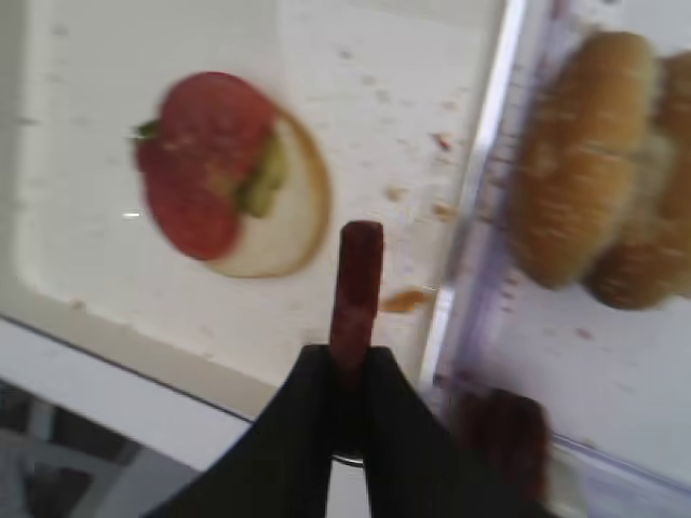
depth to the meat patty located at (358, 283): 4.3 inches
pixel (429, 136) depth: 9.5 inches
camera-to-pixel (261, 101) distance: 9.4 inches
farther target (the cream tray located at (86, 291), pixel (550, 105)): the cream tray located at (86, 291)
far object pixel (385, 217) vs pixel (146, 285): pixel (146, 285)
